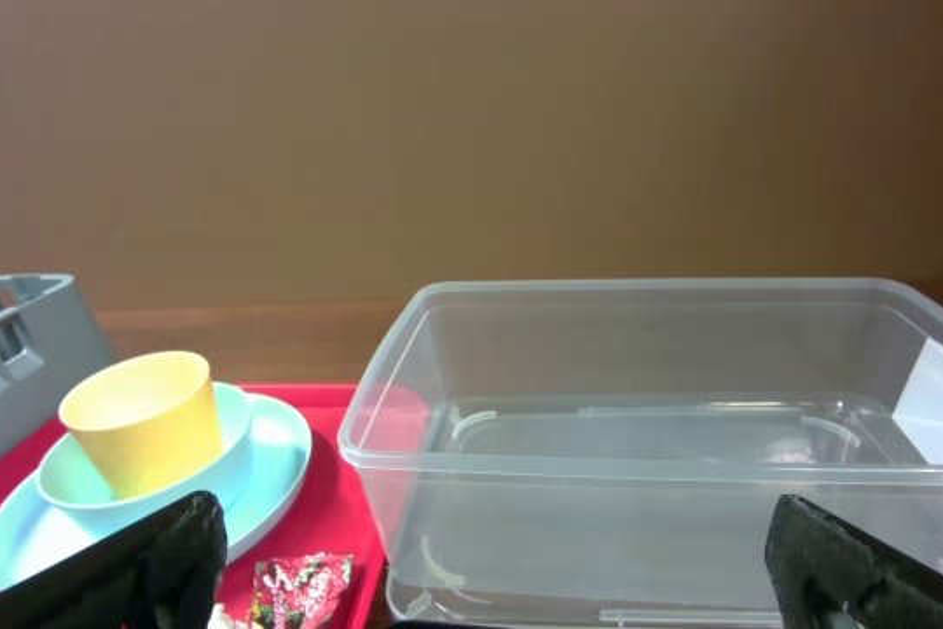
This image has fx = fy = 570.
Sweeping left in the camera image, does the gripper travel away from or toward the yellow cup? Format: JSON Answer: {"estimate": "toward"}
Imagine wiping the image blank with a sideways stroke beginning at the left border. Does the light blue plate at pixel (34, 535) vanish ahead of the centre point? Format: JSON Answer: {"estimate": "yes"}
